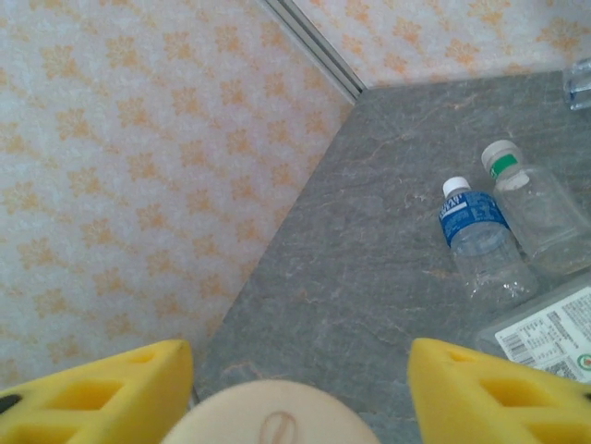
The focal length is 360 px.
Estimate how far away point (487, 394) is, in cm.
6.3
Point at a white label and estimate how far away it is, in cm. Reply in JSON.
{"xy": [548, 334], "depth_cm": 29.2}
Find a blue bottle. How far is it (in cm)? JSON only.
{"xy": [481, 240], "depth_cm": 36.5}
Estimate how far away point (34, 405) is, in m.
0.060
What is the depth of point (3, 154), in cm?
54.0
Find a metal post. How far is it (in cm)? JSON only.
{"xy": [314, 42], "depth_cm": 73.7}
